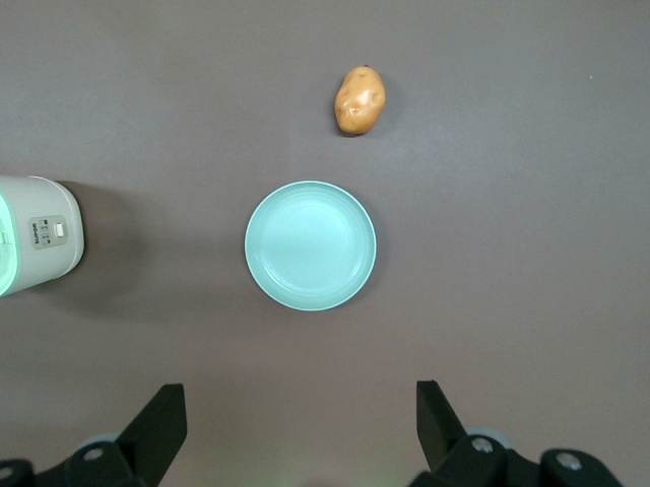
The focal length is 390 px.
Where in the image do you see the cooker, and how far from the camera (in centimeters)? (36, 249), 51.1cm
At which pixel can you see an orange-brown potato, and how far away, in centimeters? (360, 98), 53.0cm
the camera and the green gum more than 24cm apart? no green gum in view
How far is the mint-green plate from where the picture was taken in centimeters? 60.3
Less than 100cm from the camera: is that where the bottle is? not in frame
